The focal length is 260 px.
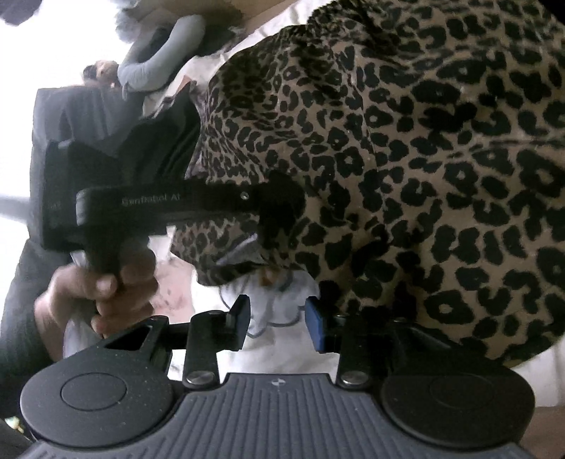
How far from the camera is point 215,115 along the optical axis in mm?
299

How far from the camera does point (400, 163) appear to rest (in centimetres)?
16.1

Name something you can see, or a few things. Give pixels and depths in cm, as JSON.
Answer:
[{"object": "neck pillow", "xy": [159, 60], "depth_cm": 48.9}]

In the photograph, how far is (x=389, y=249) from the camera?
158 millimetres

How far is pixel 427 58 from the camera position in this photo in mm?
142

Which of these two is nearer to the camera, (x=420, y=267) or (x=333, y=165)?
(x=420, y=267)

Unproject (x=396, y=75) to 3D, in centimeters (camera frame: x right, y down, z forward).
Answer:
(8.2, -12.2, 15.0)

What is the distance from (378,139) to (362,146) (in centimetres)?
1.6

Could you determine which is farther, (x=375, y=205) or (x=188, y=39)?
(x=188, y=39)

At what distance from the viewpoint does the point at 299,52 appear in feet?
0.81

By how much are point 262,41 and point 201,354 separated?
41.6cm

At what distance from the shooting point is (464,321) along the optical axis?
4.58 inches

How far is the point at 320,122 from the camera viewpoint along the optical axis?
229 millimetres

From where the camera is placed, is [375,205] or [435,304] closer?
[435,304]

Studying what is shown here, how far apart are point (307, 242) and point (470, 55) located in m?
0.19

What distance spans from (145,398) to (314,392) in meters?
0.04

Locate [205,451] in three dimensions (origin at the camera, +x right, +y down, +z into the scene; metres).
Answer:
(-0.014, 0.038, 0.034)

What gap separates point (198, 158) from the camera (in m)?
0.42
